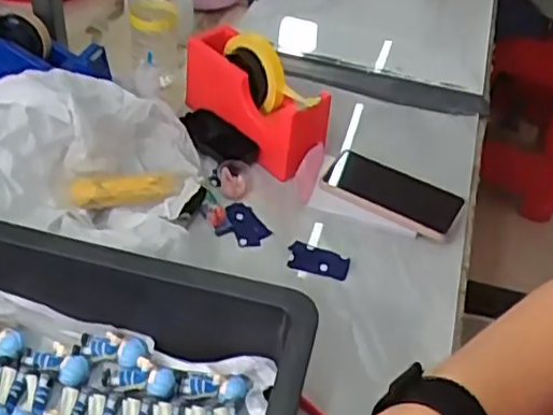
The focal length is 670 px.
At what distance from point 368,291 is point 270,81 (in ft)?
0.816

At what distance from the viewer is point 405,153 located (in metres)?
0.826

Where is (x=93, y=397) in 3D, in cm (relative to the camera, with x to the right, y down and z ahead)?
(-15.2, 15.8, 55.9)

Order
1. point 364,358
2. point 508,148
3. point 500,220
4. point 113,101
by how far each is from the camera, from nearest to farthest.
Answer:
point 364,358
point 113,101
point 508,148
point 500,220

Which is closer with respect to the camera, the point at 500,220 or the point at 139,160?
the point at 139,160

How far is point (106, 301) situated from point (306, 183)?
253mm

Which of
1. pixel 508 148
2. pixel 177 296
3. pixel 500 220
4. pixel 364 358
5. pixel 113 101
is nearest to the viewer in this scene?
pixel 177 296

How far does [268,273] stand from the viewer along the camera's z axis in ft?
2.178

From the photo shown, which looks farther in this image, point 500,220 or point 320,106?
point 500,220

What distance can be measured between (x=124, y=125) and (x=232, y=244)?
18.1 centimetres

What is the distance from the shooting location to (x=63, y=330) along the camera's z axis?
1.991 feet

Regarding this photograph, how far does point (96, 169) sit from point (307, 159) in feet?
0.725

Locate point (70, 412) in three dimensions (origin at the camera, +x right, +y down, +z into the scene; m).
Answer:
(-0.168, 0.167, 0.548)

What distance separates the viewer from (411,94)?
75.7 centimetres

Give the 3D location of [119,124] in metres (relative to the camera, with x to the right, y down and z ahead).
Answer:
(-0.170, -0.090, 0.728)

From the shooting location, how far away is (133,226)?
65.8cm

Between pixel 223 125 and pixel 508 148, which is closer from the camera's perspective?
pixel 223 125

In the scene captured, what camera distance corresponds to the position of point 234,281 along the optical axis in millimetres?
538

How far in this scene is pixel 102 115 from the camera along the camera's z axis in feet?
2.350

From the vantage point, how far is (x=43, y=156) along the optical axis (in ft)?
2.222

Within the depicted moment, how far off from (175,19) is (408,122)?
30.6cm

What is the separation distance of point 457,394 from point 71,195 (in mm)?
481

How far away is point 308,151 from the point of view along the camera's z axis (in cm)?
71.9
